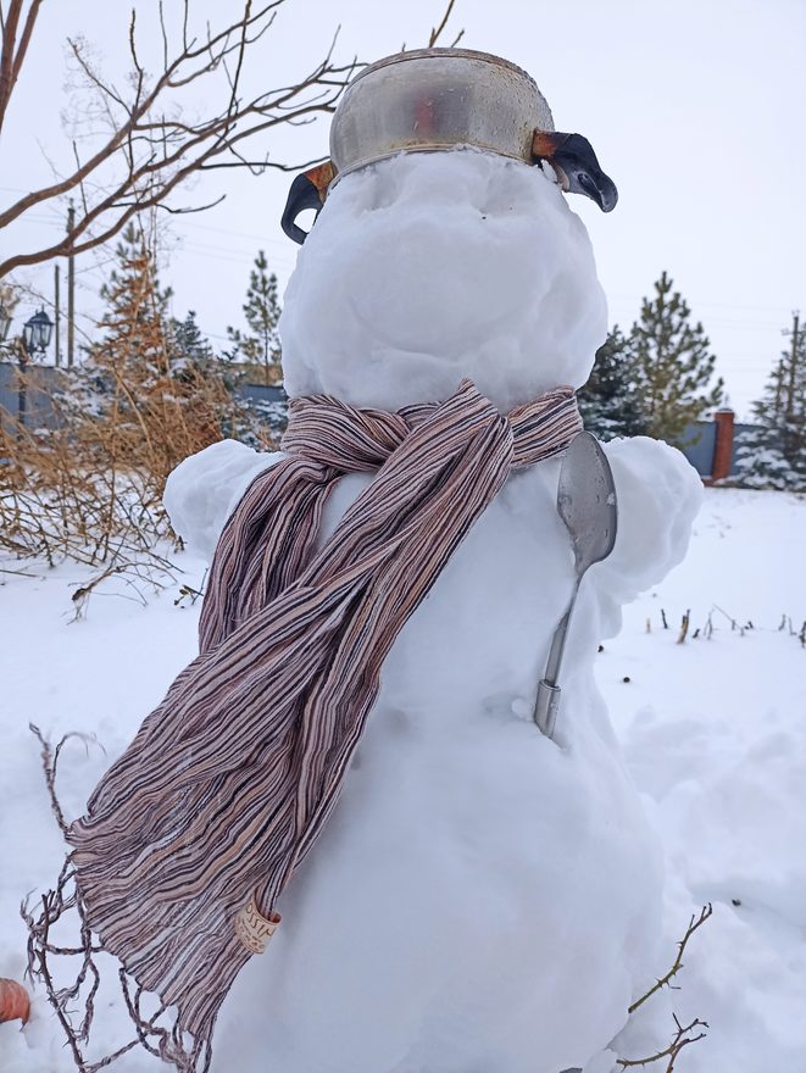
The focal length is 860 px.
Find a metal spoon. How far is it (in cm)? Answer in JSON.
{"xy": [588, 546], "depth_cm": 73.9}
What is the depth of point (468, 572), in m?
0.726
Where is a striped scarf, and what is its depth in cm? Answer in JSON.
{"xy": [283, 688], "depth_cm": 66.9}
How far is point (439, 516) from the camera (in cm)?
68.8
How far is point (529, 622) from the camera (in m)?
0.731
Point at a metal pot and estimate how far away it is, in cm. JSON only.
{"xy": [445, 122], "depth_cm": 78.0}
